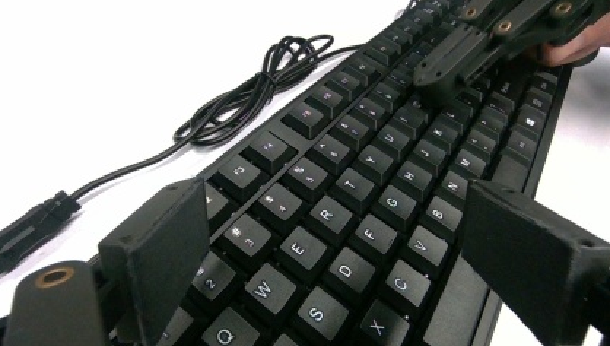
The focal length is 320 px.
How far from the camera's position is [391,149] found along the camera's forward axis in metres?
0.16

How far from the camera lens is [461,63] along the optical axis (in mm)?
164

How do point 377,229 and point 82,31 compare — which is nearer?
point 377,229

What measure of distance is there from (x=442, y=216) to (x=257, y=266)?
0.08 meters

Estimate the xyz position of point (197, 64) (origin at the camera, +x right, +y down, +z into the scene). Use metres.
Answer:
(-0.071, -0.071, 0.209)

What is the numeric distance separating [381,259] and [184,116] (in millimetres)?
131

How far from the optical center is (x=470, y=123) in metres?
0.18

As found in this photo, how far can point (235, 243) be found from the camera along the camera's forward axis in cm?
11.6

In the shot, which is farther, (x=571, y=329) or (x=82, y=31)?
(x=82, y=31)

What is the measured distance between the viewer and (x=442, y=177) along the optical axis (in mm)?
153

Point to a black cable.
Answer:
[245, 92]

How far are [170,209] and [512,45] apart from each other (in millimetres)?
178

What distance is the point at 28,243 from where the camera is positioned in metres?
0.12

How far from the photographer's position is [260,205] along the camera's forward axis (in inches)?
5.02

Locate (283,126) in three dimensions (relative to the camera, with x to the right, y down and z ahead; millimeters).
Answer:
(-10, -23, 158)

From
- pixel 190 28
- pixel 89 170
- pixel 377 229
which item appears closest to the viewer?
pixel 377 229

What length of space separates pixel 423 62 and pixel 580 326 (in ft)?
0.48

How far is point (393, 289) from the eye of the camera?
4.54 inches
